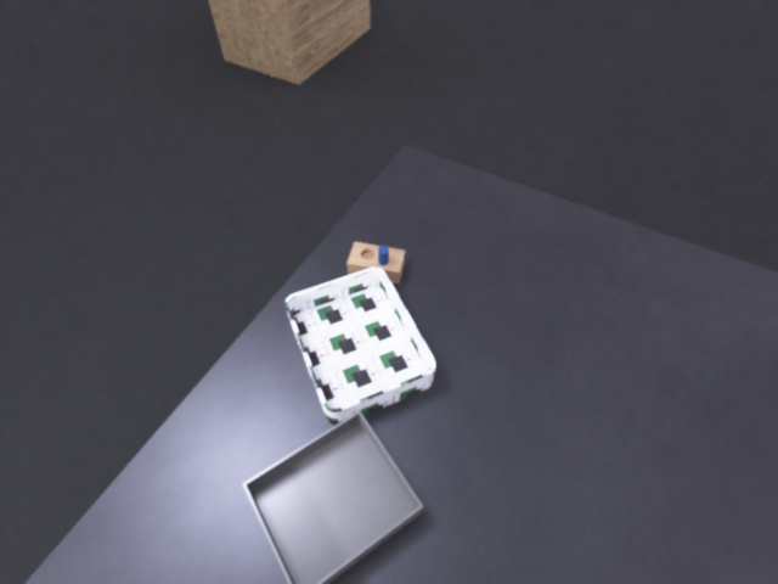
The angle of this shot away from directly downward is 37 degrees.
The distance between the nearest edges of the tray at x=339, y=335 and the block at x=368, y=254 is 12 millimetres.
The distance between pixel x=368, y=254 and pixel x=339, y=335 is 135 millimetres.
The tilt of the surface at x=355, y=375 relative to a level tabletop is 0 degrees.
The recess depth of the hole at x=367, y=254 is 9 millimetres.
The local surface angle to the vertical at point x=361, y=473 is 90 degrees.
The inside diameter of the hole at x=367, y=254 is 21 millimetres.
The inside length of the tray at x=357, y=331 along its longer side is 167 millimetres.
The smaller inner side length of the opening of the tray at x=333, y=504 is 116 millimetres.
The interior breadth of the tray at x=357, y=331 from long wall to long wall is 132 millimetres.
